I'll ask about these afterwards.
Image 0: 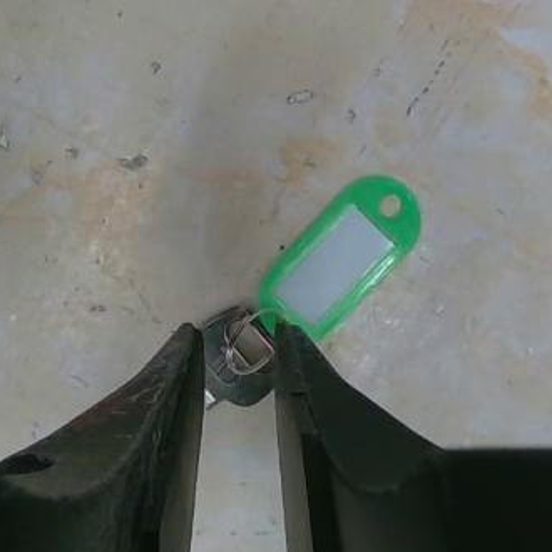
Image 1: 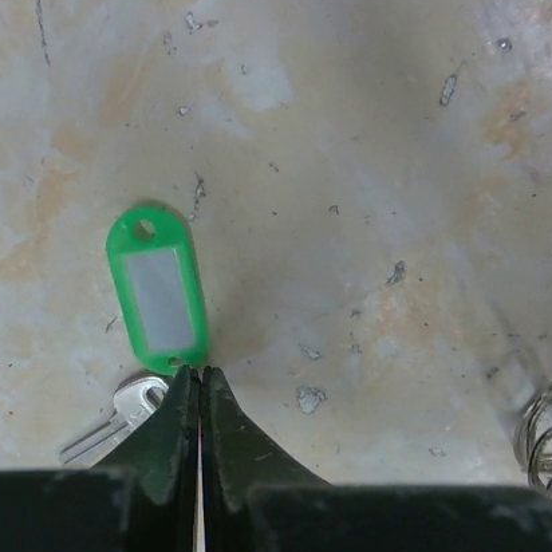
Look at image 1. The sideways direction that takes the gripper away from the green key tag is right.
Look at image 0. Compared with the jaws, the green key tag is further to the right in the image.
